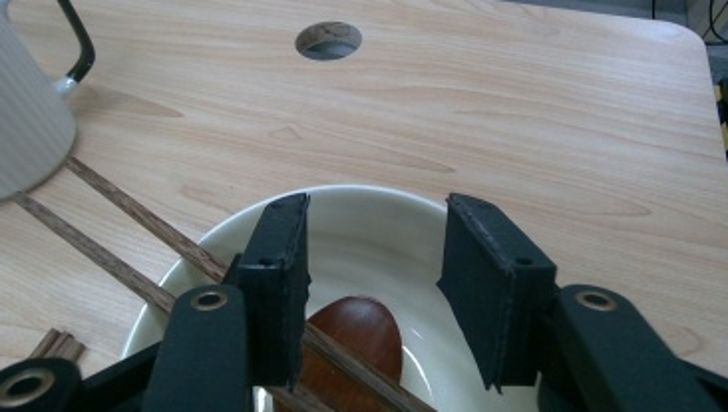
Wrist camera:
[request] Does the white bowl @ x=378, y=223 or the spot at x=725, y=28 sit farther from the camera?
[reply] The spot at x=725, y=28
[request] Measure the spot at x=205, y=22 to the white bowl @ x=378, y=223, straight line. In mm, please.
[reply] 275 mm
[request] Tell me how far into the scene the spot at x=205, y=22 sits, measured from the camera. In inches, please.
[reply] 13.4 in
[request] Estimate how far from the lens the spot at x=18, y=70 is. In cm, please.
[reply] 21.3 cm
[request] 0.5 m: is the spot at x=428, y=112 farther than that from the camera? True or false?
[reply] False
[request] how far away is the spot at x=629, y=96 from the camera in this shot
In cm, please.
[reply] 27.3 cm
